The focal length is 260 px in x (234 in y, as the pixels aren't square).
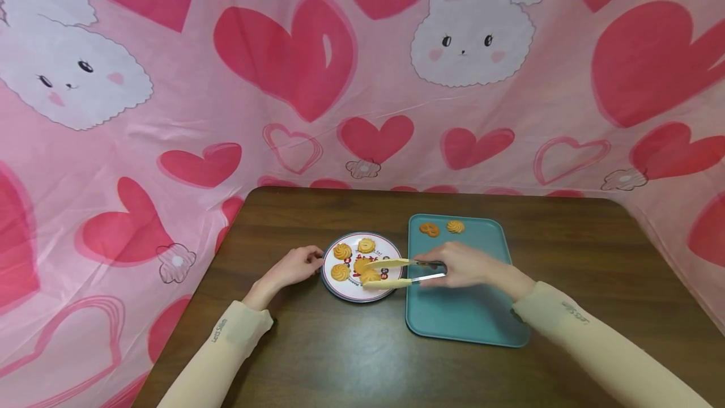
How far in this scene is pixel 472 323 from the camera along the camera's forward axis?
486 mm

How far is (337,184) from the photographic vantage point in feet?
2.448

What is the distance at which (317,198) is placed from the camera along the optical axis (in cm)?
74.3

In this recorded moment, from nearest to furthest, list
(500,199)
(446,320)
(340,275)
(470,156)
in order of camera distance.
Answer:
(446,320), (340,275), (470,156), (500,199)

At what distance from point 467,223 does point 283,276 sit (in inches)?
17.47

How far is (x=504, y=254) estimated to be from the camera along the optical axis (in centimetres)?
57.1

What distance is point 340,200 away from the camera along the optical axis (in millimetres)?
731

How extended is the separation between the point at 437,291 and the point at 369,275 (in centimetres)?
14.0

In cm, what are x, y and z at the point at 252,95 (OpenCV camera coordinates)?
(-20.8, -22.3, 49.0)

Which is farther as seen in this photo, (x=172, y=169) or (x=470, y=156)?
(x=470, y=156)

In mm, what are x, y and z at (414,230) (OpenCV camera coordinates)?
(123, 75, 635)

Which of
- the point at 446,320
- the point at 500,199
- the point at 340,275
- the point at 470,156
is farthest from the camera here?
the point at 500,199

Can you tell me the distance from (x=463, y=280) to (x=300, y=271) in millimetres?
289

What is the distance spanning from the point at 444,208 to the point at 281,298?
1.516 ft

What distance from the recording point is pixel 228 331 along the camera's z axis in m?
0.397

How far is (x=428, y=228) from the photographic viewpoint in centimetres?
63.7

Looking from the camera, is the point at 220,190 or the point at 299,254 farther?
the point at 220,190

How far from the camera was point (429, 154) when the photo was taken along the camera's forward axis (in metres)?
0.602

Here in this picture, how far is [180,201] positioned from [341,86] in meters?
0.413

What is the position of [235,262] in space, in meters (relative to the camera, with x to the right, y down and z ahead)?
(-0.286, 0.149, 0.585)

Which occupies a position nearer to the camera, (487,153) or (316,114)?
(316,114)

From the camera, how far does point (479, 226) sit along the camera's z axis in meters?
0.637

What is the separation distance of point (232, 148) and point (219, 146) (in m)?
0.028
